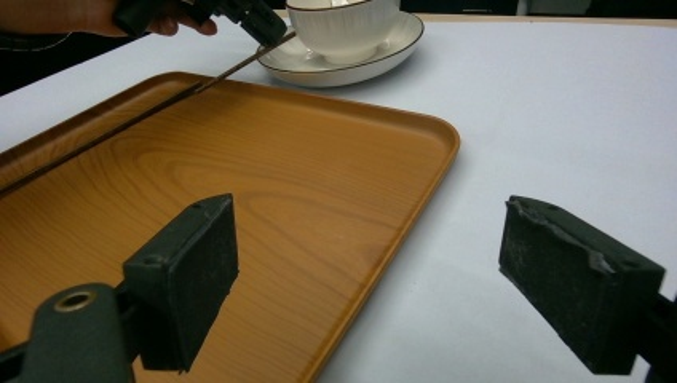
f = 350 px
white bowl pixel: [344, 27]
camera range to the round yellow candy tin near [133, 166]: No round yellow candy tin in this image
pixel of the wooden tray: [280, 184]
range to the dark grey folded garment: No dark grey folded garment in this image
